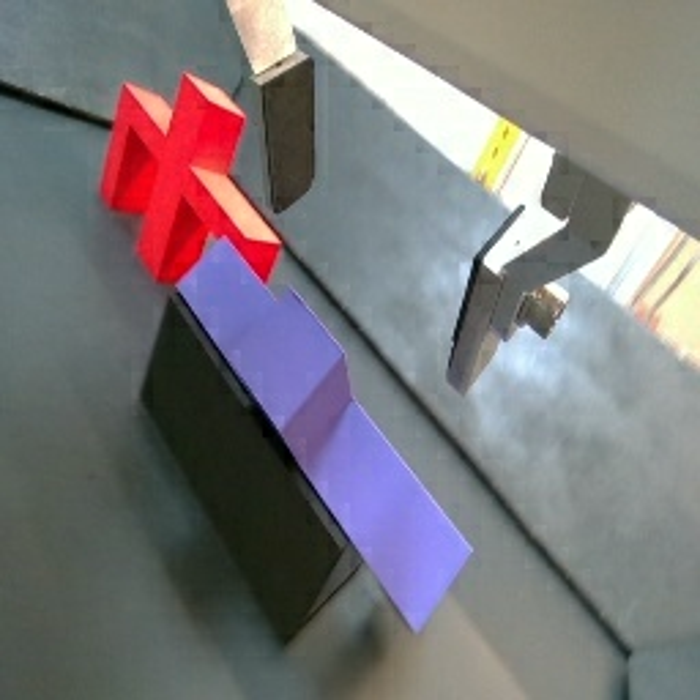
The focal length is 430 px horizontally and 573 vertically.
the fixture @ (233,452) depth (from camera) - 18.5 cm
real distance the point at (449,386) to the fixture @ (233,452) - 25.2 cm
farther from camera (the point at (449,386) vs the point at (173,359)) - The point at (449,386)
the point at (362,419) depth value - 17.4 cm
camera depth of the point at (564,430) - 36.9 cm
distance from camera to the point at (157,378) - 21.1 cm
